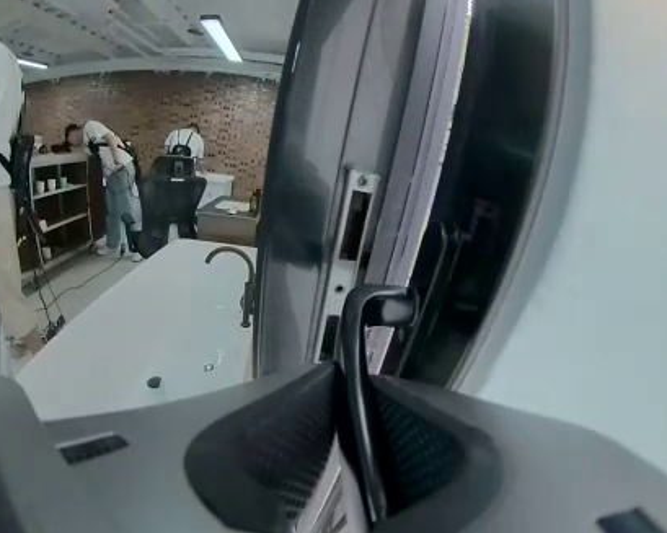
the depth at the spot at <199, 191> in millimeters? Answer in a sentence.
The camera depth at the spot at <199, 191> is 1858 mm.
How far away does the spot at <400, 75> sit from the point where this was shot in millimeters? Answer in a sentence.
Along the camera's viewing axis, the spot at <400, 75> is 114 mm out.
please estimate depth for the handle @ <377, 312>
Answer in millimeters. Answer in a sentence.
The camera sees the handle @ <377, 312> at a depth of 122 mm.
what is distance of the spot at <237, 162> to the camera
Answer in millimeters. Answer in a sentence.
From the viewpoint of this photo, the spot at <237, 162> is 4353 mm away.
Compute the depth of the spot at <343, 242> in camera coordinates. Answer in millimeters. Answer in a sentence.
The depth of the spot at <343, 242> is 146 mm.
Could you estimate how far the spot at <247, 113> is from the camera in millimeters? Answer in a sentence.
The distance from the camera to the spot at <247, 113> is 3951 mm.
